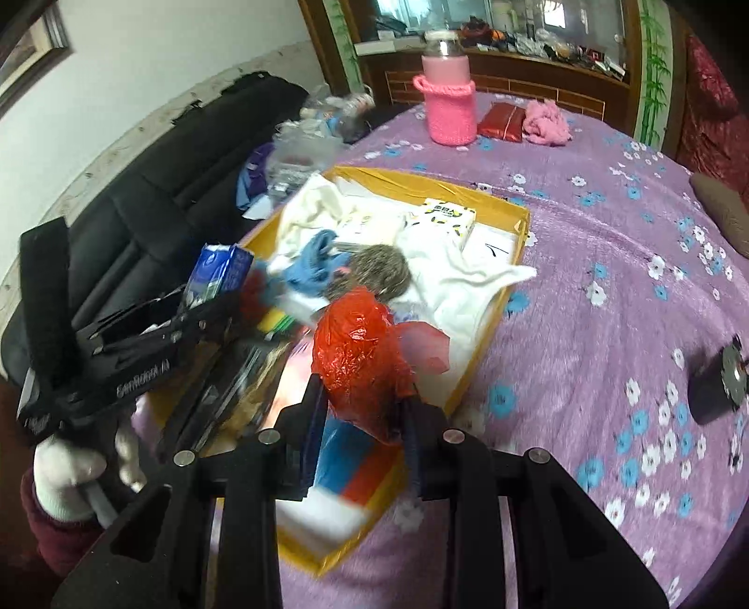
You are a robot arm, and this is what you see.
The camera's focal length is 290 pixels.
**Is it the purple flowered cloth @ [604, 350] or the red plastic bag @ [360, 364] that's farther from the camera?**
It would be the purple flowered cloth.

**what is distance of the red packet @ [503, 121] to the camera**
I'd say 36.4 cm.

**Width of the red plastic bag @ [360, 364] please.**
3.4 cm wide.

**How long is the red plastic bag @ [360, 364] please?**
It's 6.8 cm long.

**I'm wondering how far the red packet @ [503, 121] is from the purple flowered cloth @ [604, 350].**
About 40.1 cm, straight-line.

